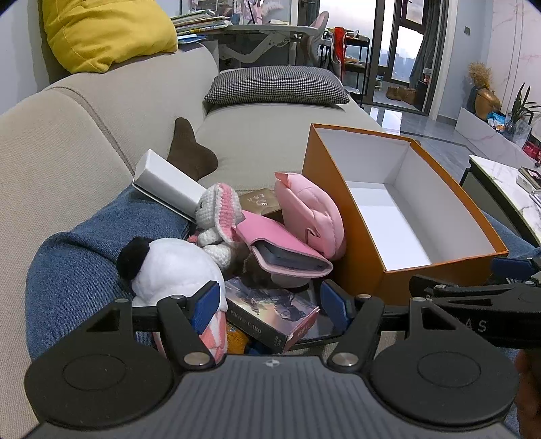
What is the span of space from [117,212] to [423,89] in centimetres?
281.0

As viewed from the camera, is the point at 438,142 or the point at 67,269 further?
the point at 438,142

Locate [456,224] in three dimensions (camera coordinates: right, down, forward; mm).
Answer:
(286, -10, 325)

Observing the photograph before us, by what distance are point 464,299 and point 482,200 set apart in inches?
32.42

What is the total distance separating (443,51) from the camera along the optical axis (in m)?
1.535

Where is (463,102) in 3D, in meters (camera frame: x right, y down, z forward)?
(1.832, -1.241, 1.712)

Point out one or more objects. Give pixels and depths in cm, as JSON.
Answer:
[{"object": "jeans", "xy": [84, 256], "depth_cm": 17.3}, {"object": "sofa", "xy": [101, 111], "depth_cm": 32.5}]

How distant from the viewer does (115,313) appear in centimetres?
8.1

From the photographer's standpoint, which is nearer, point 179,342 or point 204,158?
point 179,342

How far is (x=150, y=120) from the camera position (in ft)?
1.495

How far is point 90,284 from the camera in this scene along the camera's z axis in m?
0.161

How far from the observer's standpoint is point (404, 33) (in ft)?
6.719

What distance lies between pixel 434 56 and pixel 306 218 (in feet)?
8.814

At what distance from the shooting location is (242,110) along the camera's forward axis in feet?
2.480

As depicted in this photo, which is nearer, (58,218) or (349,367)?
(349,367)

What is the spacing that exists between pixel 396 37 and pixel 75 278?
343.2cm

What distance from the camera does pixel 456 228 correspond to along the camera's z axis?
0.325m

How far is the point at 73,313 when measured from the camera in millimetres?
137
